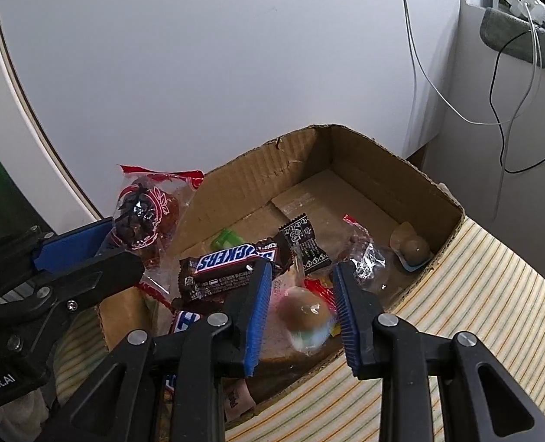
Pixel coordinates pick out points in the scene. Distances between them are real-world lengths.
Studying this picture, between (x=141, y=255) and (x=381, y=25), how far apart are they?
33.8 cm

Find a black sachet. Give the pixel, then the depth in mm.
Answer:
(305,242), 223 mm

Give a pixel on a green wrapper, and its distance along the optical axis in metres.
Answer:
(229, 238), 0.249 metres

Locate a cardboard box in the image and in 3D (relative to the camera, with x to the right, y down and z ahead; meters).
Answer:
(385, 158), at (0.098, -0.054, 0.213)

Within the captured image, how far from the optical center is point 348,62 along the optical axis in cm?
25.2

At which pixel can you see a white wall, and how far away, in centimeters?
(212, 37), 16.6 centimeters

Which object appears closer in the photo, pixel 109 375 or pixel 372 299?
pixel 109 375

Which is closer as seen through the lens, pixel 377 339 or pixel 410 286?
pixel 377 339

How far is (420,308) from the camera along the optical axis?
181 millimetres

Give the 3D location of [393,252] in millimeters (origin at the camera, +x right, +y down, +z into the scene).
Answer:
(103, 29, 213)

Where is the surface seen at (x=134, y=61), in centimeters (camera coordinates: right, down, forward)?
(-10.2, -10.9, 14.6)

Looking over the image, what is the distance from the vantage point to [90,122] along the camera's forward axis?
0.502ft

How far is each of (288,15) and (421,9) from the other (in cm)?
23.8

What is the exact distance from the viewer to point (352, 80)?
0.274 metres

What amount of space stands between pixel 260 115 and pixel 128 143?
0.124 m

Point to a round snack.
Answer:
(413, 249)

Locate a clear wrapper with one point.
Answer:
[303,314]

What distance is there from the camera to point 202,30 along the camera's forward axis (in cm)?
15.8

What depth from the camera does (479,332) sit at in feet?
0.501

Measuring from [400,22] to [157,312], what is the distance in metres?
0.415

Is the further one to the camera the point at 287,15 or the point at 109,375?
the point at 287,15

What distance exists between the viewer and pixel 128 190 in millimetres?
121

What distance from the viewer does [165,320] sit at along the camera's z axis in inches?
6.70
